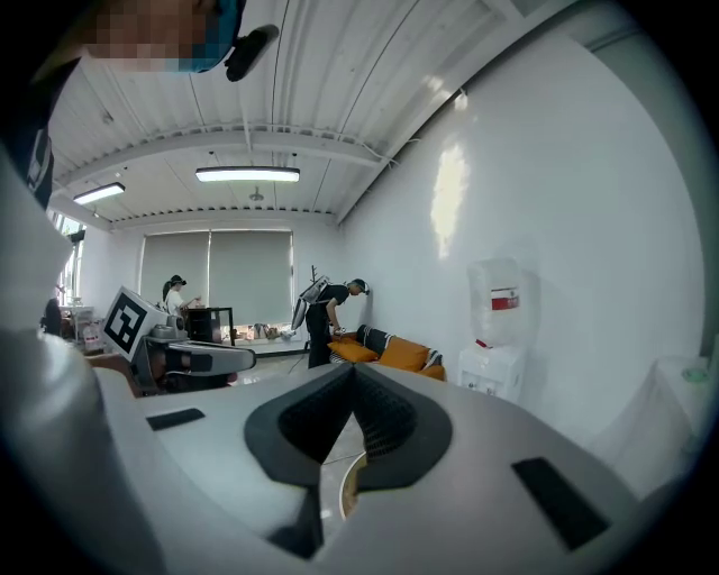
Checking: how far is the point at (278, 185) from my camera right now, in metres? Leave out the unit. Answer: 2.4
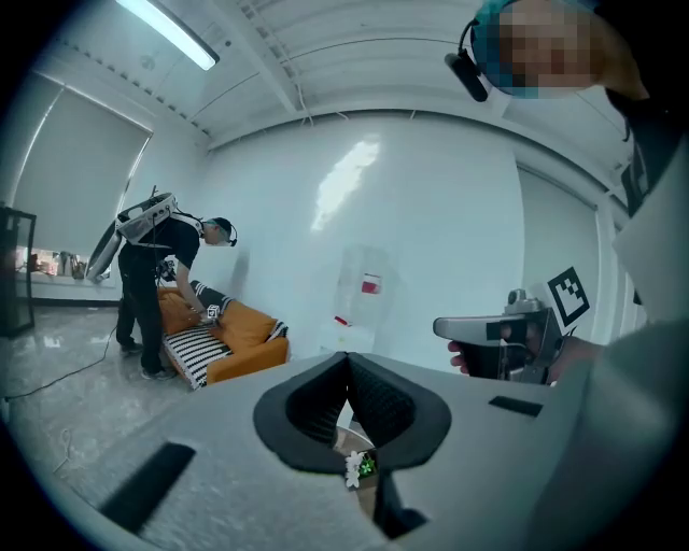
Checking: how far is the point at (379, 292) from my camera right now, in metres? Leave out the unit. Answer: 0.9
